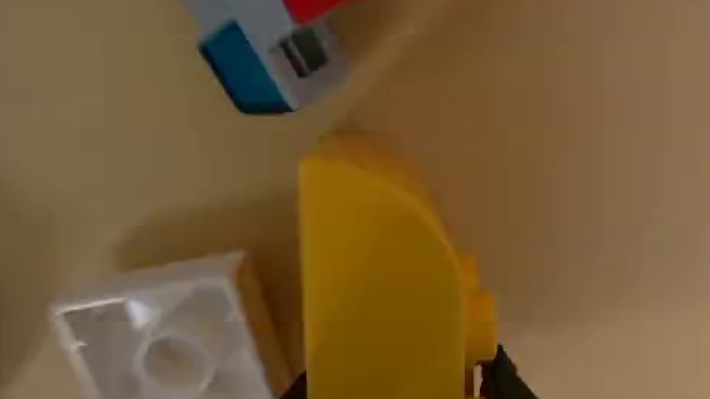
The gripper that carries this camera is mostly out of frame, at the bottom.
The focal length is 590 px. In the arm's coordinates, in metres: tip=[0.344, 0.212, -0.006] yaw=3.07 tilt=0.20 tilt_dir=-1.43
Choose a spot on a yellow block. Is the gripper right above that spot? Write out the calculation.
Yellow block: pixel (381, 328)
Where the gripper would land: (405, 395)
Error right in the image: about -0.002 m
Error up in the image: about 0.023 m
Image right, in the arm's axes = (cos(yaw), sin(yaw)) = (cos(3.07), sin(3.07)) = (-0.997, 0.072)
Image up, in the arm's axes = (-sin(yaw), cos(yaw)) = (-0.072, -0.997)
Move = error right * image right + error up * image up = -0.002 * (-0.997, 0.072) + 0.023 * (-0.072, -0.997) = (0.000, -0.023) m
New position = tip + move = (0.344, 0.212) + (0.000, -0.023) = (0.344, 0.189) m
Length of the move = sqrt(0.000^2 + (-0.023)^2) = 0.023 m
Lined up (within 0.02 m)? 0.023 >= 0.02, so no
